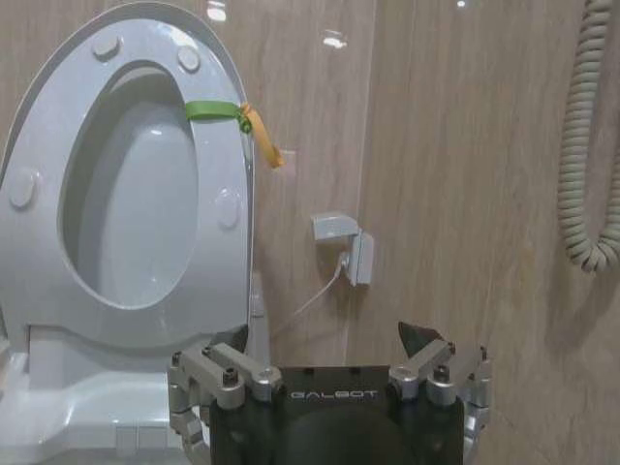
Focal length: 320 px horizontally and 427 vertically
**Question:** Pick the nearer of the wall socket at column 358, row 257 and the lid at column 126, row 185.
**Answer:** lid

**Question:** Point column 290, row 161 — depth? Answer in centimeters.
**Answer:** 79.3

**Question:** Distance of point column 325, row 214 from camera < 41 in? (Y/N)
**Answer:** Y

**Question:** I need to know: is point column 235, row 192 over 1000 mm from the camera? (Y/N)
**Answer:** N

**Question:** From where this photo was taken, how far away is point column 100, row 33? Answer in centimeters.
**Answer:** 50.3

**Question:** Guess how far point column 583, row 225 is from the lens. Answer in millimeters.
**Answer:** 244

